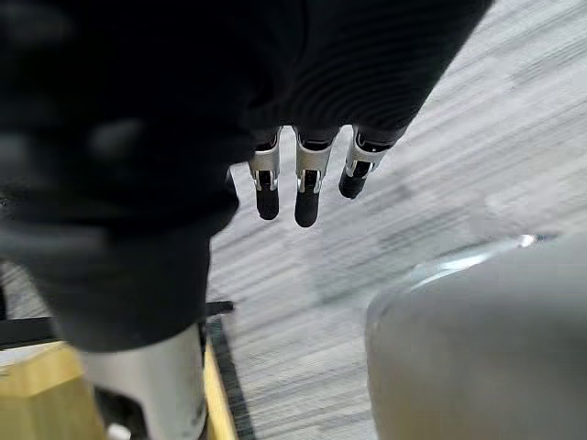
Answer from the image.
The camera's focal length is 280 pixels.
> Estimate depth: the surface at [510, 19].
0.52 m.
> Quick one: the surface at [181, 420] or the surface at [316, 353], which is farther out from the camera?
The surface at [316, 353].
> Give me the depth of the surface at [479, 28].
0.54 m.
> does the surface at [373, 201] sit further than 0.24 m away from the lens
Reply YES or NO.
YES.
